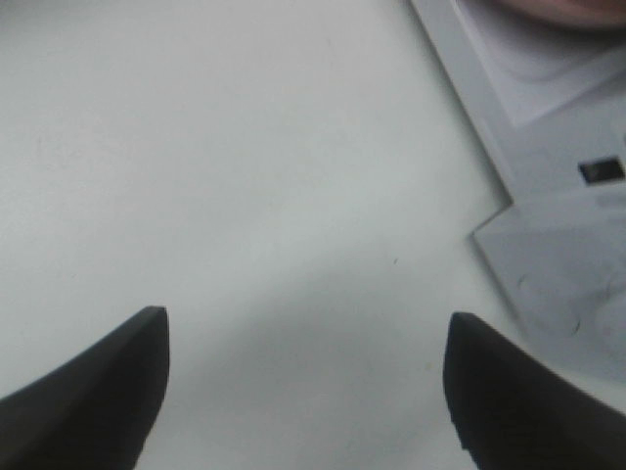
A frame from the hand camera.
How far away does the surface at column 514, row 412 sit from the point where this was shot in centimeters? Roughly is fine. About 9 centimeters.
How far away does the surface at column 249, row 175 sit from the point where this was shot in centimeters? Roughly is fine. About 26 centimeters.
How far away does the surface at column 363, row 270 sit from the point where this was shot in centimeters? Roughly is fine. About 27 centimeters.
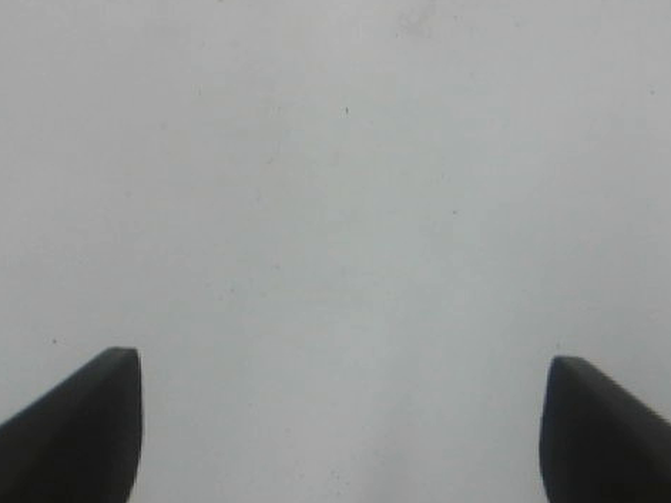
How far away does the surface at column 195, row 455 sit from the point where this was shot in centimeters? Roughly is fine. About 32 centimeters.
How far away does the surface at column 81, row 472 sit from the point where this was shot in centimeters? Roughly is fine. About 9 centimeters.
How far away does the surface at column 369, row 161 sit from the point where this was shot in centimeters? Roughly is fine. About 37 centimeters.
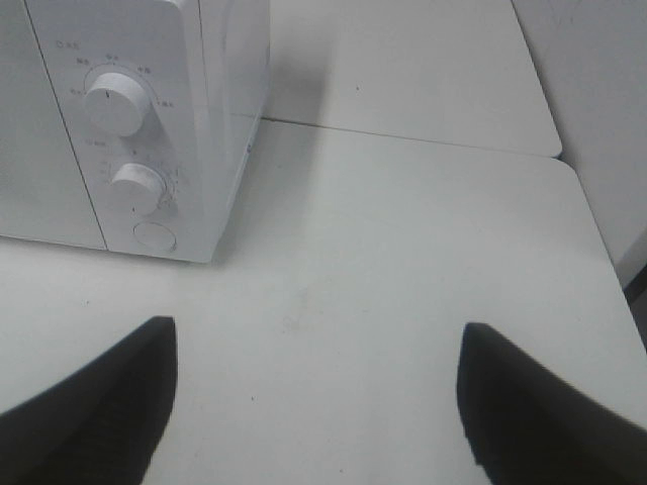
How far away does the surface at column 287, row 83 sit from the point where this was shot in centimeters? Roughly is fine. About 67 centimeters.
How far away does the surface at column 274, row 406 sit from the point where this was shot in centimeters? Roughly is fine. About 38 centimeters.
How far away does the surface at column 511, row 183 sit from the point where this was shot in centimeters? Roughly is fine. About 57 centimeters.
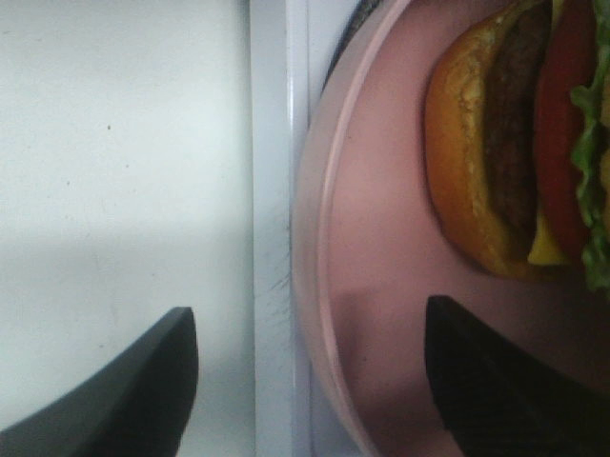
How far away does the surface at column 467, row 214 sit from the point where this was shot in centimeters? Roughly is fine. About 16 centimeters.
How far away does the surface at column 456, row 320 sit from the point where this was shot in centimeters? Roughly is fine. About 11 centimeters.
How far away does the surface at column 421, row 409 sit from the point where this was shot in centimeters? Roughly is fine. About 17 centimeters.
